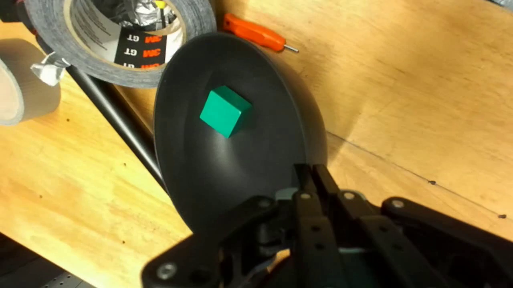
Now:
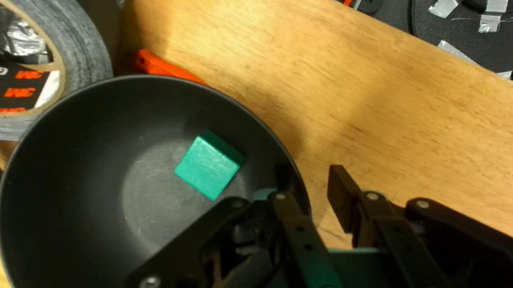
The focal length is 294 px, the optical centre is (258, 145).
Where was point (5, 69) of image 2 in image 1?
[137, 37]
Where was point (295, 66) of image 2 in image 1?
[349, 19]
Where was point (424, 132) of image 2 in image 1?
[458, 71]
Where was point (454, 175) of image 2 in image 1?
[482, 107]
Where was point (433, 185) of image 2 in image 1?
[463, 115]
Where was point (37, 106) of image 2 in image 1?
[166, 61]
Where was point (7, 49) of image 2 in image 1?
[136, 21]
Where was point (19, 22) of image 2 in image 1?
[142, 0]
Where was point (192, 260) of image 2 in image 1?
on the gripper
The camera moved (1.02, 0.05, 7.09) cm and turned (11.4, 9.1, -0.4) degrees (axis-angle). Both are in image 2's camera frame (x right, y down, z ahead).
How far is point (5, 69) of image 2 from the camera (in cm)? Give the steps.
Same point in image 1: (137, 37)
Lens distortion: small
Without the rotation = (137, 37) rotated by (-11.4, -9.1, 0.4) degrees = (87, 93)
Shift in x = 87 − 5 = 82 px
Pixels from centre = 87 − 258 = -171 px
Depth = (focal length × move right − pixels from centre × move ahead) ÷ shift = (294 × 1.02 − (-171) × 7.09) ÷ 82 = (299.88 − (-1212.39)) ÷ 82 = 1512.27 ÷ 82 = 18.4 cm
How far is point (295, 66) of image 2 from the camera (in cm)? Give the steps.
Same point in image 1: (349, 19)
Lens distortion: small
Without the rotation = (349, 19) rotated by (-11.4, -9.1, 0.4) degrees = (296, 87)
Shift in y = 87 − 66 = 21 px
Pixels from centre = 87 − 145 = -58 px
Depth = (focal length × move down − pixels from centre × move ahead) ÷ shift = (294 × 0.05 − (-58) × 7.09) ÷ 21 = (14.7 − (-411.22)) ÷ 21 = 425.92 ÷ 21 = 20.3 cm
